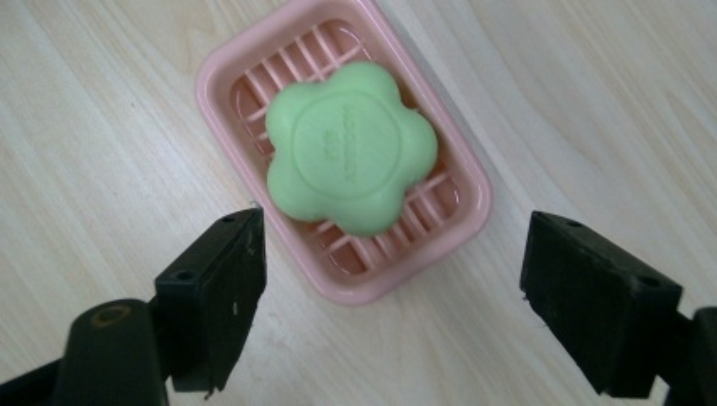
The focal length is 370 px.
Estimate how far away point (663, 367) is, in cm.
6.4
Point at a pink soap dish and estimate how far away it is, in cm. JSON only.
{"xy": [320, 34], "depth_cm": 16.3}
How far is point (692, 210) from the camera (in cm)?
17.7
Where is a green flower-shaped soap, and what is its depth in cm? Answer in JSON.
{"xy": [354, 142], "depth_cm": 12.9}
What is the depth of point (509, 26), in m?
0.178
